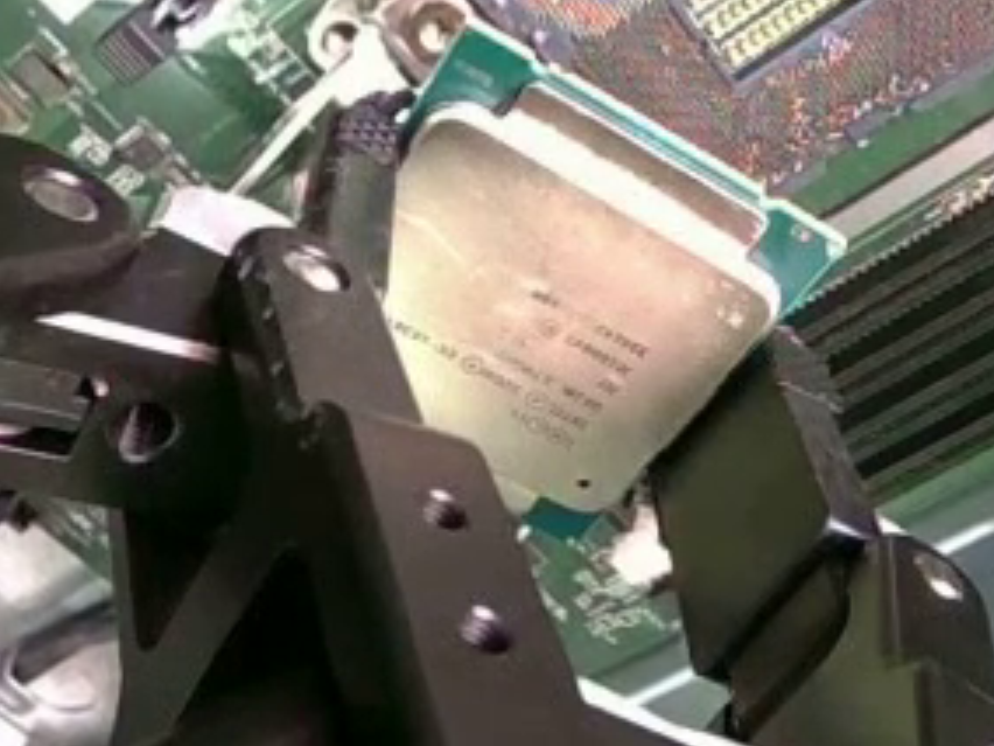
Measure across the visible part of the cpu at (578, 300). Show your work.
Real size ~ 4.1 cm
Edge pixels: (392, 188), (718, 385)
Size in pixels = sqrt((718 - 392)**2 + (385 - 188)**2) = 381 px
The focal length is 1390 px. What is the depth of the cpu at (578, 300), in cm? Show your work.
Distance from the camera = focal length * real size / size in pixels = 1390 * 4.1 / 381 = 15.0 cm
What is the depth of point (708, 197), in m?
0.145
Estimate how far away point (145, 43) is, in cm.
18.0
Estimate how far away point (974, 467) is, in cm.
21.7
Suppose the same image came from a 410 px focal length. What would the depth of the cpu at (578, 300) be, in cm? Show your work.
Distance from the camera = focal length * real size / size in pixels = 410 * 4.1 / 381 = 4.4 cm
